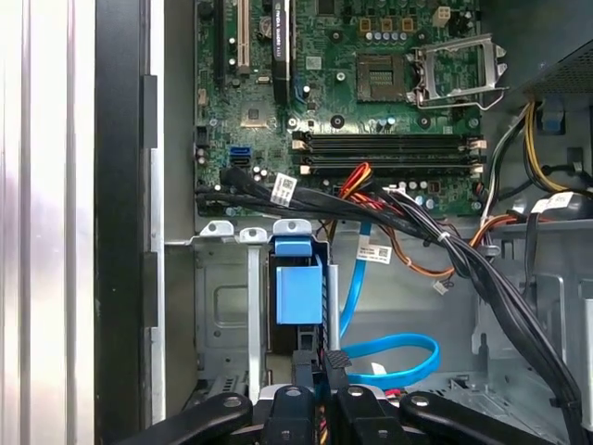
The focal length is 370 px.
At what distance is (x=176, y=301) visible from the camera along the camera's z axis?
256mm

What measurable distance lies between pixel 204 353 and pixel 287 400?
227 millimetres

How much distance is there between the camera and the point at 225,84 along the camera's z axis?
309 millimetres

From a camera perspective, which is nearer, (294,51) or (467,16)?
(294,51)

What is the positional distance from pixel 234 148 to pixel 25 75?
20.4 cm

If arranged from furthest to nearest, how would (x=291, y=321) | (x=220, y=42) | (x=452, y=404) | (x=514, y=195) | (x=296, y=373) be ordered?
(x=514, y=195)
(x=220, y=42)
(x=291, y=321)
(x=296, y=373)
(x=452, y=404)

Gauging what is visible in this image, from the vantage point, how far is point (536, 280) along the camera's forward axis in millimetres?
249

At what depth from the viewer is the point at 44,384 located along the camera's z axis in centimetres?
31.7

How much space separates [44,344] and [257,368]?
0.253 m

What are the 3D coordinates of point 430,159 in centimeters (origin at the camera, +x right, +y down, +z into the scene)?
(11.2, -5.5, 30.3)

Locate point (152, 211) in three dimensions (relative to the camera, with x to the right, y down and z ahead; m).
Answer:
(-0.060, -0.006, 0.156)

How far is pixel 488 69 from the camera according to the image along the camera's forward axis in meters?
0.292

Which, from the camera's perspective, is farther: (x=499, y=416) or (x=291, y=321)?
(x=499, y=416)

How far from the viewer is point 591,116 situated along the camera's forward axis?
32.8 centimetres

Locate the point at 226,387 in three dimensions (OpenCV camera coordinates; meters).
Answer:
(-0.052, 0.124, 0.281)

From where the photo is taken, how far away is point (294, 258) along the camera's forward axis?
0.557 feet

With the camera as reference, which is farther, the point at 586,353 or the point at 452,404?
the point at 586,353

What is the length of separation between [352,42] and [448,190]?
152 millimetres

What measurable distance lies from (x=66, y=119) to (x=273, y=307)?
0.280 m

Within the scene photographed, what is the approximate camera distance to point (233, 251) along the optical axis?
31.8 centimetres

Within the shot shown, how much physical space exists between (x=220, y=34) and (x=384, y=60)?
0.140 metres

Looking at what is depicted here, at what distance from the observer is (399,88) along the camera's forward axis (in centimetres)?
31.2

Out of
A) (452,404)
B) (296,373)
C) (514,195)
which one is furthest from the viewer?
(514,195)
